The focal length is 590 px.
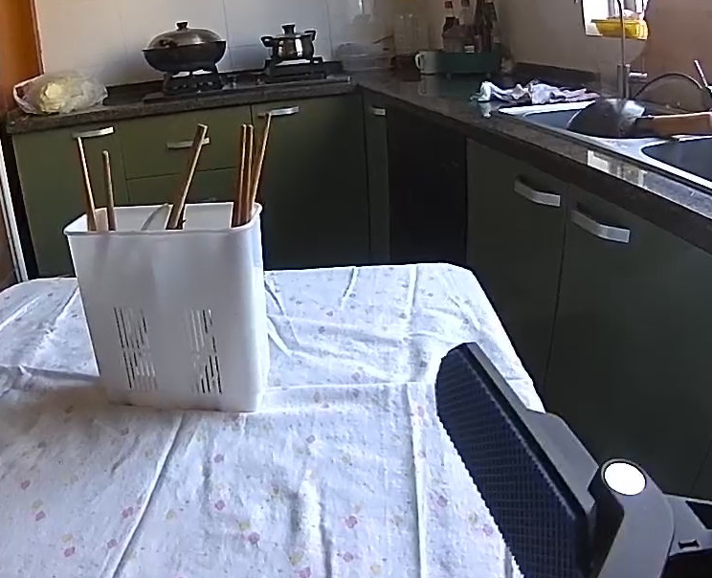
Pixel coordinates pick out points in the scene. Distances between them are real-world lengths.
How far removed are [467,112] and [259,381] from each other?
1001mm

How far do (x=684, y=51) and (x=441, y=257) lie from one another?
0.791m

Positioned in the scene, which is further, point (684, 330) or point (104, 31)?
point (104, 31)

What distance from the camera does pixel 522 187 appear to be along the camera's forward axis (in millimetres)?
972

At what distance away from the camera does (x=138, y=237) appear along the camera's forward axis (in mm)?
395

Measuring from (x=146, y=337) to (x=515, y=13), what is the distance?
6.214 ft

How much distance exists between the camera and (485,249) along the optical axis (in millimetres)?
1226

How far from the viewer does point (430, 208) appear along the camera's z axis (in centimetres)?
153.3

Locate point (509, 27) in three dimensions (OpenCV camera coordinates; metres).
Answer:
(0.598, -0.892, 1.933)

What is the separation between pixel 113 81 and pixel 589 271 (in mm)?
2167

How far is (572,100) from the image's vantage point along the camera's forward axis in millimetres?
1305

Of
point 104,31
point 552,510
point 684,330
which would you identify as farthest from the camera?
point 104,31

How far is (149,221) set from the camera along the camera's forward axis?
0.435m

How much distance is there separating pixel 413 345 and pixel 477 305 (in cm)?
10.5

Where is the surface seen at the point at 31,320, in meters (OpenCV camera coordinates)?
(-0.365, 0.045, 0.602)

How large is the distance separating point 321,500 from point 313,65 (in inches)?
81.19

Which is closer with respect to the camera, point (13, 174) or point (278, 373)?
point (278, 373)

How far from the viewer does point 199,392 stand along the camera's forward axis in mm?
453

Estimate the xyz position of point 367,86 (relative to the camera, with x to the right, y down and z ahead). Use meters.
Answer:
(0.058, -0.669, 1.910)

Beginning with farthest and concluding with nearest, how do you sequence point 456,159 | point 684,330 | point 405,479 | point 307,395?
1. point 456,159
2. point 684,330
3. point 307,395
4. point 405,479

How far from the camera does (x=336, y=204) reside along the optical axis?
7.129 ft

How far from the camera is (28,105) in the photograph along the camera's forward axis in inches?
71.16

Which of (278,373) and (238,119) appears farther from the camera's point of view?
(238,119)
